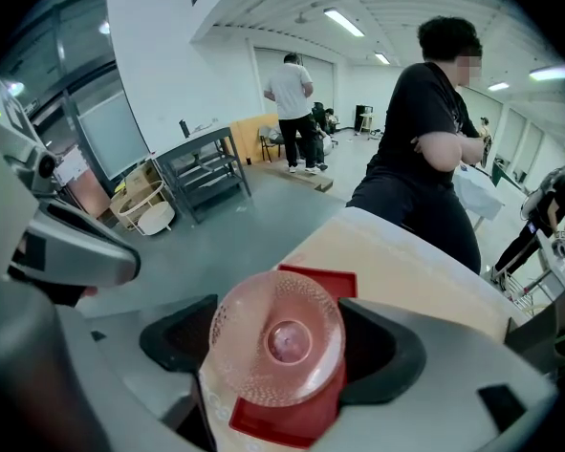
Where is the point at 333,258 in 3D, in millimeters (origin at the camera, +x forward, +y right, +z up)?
(208, 76, -49)

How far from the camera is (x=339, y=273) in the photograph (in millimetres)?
178

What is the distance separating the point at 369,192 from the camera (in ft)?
1.400

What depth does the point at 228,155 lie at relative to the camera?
1.418 meters

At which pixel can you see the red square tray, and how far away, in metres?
(330, 281), 0.179 metres

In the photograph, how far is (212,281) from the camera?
0.916 m

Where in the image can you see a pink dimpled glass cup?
(279,351)

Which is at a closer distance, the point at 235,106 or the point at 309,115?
the point at 309,115

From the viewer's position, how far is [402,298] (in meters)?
0.148

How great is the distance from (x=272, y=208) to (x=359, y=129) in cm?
473.9

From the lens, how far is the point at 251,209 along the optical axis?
1.434 metres

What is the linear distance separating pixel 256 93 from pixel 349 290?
337.9 cm

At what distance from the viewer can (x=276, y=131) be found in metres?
2.364

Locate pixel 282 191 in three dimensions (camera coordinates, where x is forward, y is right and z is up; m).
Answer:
(1.618, 0.001, 0.392)

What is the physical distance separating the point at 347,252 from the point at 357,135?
5331 millimetres

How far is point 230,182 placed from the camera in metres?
1.619

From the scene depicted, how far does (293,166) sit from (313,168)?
0.310 meters

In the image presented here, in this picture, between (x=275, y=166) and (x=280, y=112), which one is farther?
(x=275, y=166)

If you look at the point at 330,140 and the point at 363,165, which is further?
the point at 330,140
